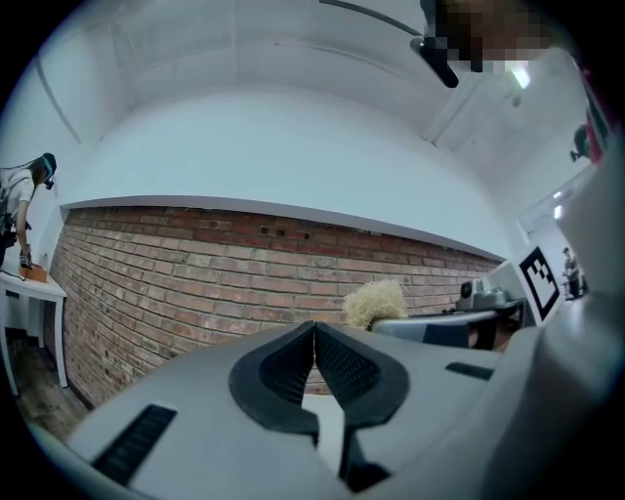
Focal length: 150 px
Prompt: Planning a pinch grasp on the scrubber seen at (374, 302): how wide is it?
Response: 3.1 cm

Prompt: For this image, determine the depth of the scrubber seen at (374, 302).
Response: 11.1 cm

